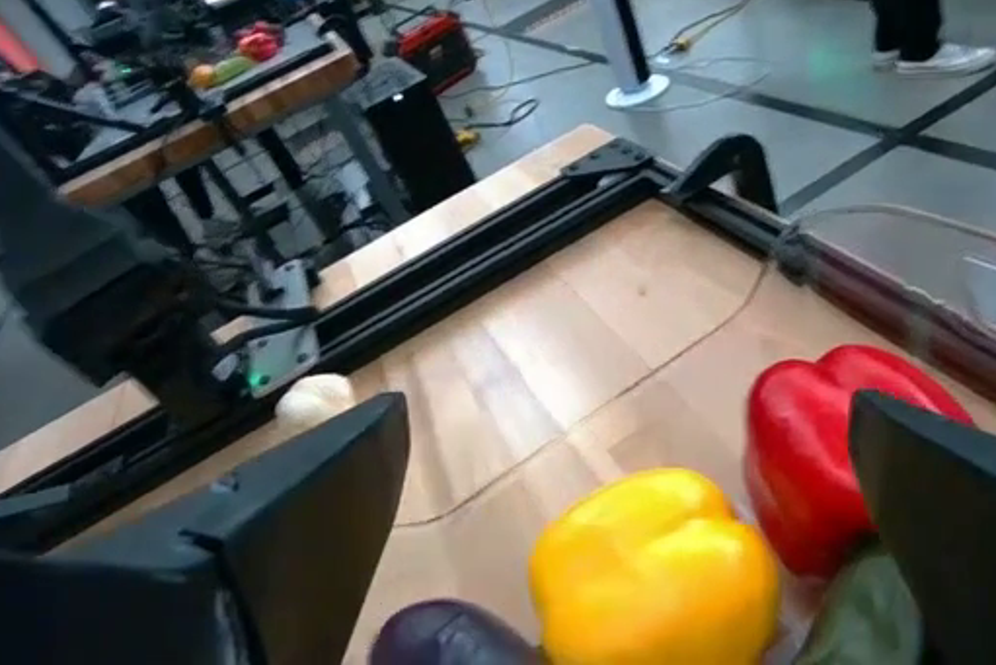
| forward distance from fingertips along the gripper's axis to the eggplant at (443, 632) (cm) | 4 |
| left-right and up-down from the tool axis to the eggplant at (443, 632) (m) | left 0.05, down 0.09 |
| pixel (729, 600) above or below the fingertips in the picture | below |
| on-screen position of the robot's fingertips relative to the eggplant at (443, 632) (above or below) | above |
